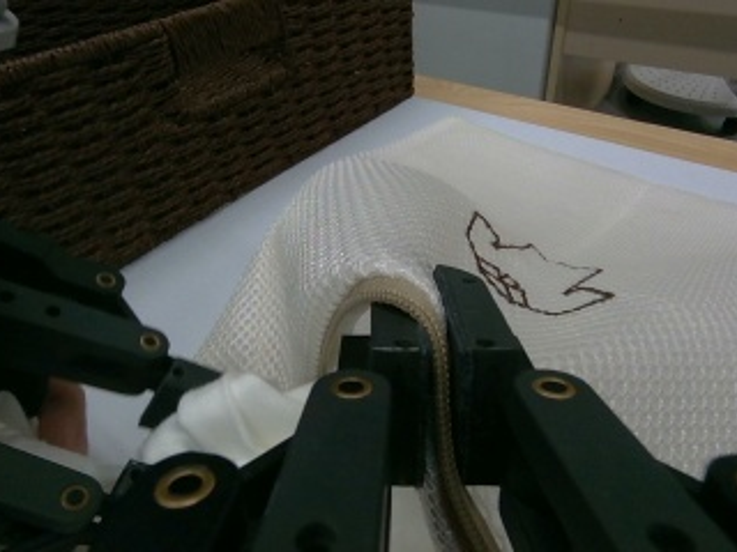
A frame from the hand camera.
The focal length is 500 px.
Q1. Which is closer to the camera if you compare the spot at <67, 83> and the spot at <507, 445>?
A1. spot at <507, 445>

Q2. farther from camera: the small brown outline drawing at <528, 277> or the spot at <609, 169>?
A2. spot at <609, 169>

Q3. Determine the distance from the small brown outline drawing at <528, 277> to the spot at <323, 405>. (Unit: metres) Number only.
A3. 0.191

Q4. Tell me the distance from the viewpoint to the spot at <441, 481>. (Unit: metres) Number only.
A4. 0.083

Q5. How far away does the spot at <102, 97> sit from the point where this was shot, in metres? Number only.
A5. 0.256

